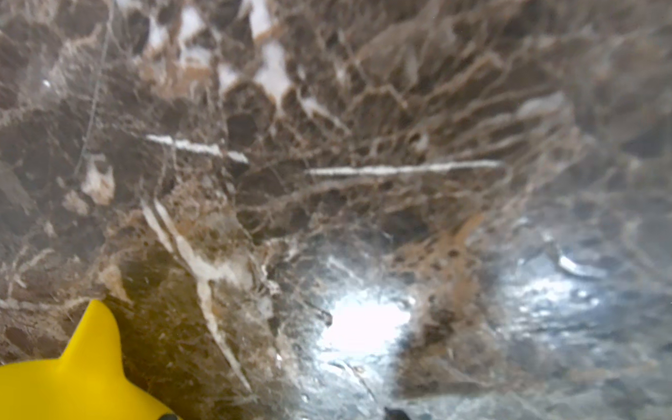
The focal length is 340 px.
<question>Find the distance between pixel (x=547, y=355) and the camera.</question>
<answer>Estimated at 8.9 centimetres.</answer>
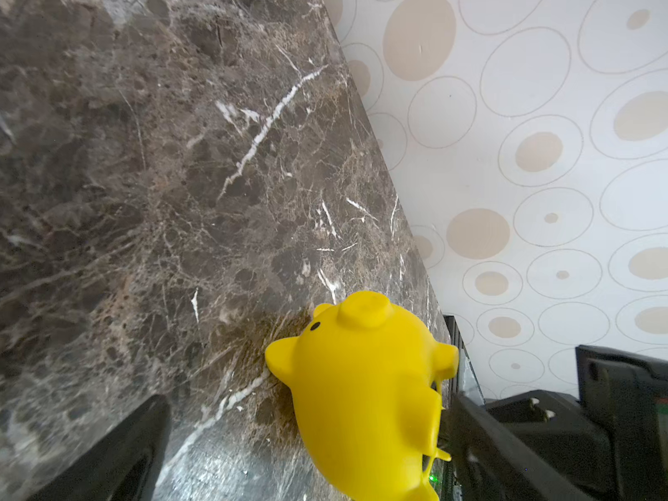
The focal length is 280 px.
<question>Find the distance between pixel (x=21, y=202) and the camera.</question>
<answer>Estimated at 10.3 centimetres.</answer>
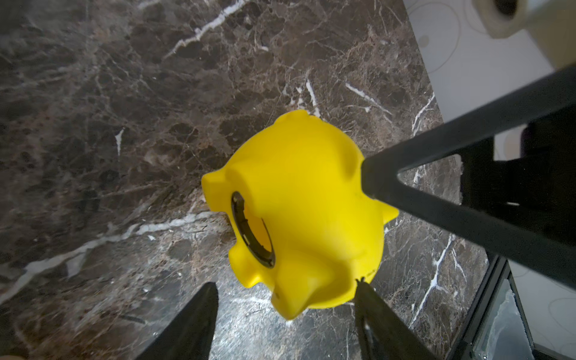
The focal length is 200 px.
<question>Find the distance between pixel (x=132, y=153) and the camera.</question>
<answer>Estimated at 14.2 centimetres.</answer>
